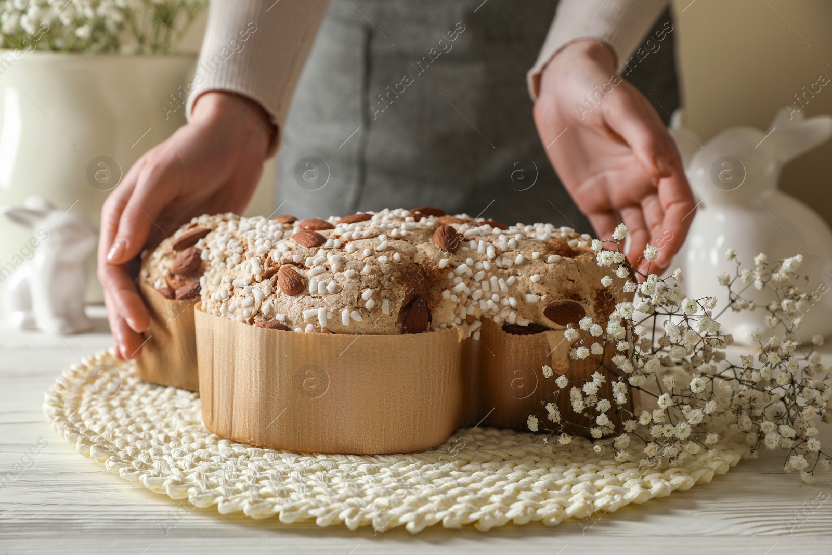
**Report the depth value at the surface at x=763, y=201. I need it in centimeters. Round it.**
85 centimeters

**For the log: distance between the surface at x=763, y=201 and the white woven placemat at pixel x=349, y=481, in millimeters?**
443 millimeters

